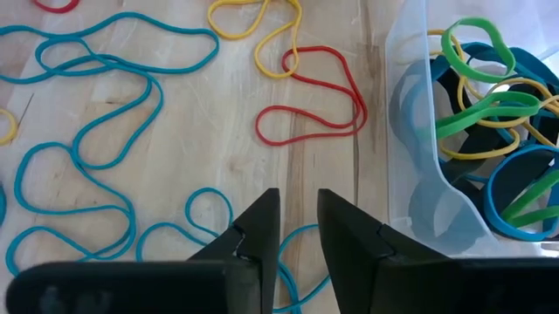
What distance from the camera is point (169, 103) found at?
187 millimetres

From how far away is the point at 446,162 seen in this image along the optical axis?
0.17 m

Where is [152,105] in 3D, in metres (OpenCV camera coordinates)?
(-0.082, -0.033, 0.185)

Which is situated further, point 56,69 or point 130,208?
point 56,69

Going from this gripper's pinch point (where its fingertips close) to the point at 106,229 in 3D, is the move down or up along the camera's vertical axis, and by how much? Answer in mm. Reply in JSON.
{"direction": "down", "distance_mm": 23}

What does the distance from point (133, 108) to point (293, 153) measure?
0.11m

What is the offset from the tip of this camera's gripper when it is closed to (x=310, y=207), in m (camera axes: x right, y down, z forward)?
(0.009, 0.013, 0.065)

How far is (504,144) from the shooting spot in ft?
0.54

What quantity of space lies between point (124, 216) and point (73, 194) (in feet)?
0.11

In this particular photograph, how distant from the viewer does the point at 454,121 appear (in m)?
0.17

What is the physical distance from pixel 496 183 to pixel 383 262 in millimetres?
143

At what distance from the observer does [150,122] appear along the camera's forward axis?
181mm

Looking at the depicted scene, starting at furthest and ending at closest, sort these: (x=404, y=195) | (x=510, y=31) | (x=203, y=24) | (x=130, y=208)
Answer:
(x=510, y=31)
(x=203, y=24)
(x=404, y=195)
(x=130, y=208)

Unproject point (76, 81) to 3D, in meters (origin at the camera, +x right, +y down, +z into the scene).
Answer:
(-0.132, -0.049, 0.184)

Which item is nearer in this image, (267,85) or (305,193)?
(305,193)

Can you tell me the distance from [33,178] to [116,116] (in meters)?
0.06

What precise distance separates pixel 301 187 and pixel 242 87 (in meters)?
0.08

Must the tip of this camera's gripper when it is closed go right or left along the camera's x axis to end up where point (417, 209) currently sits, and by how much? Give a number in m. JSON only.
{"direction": "right", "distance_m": 0.070}

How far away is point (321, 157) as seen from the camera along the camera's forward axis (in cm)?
18.6

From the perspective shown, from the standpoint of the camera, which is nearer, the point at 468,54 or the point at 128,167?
the point at 128,167

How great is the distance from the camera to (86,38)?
7.70 inches

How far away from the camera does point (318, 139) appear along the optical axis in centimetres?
19.0

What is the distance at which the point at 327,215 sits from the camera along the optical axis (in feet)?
0.31

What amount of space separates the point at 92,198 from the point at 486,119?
238 mm

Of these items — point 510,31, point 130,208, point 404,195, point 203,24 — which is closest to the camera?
point 130,208

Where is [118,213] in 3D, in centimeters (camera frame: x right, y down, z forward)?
(-9.1, 3.3, 16.1)

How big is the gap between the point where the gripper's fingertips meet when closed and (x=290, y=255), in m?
0.07
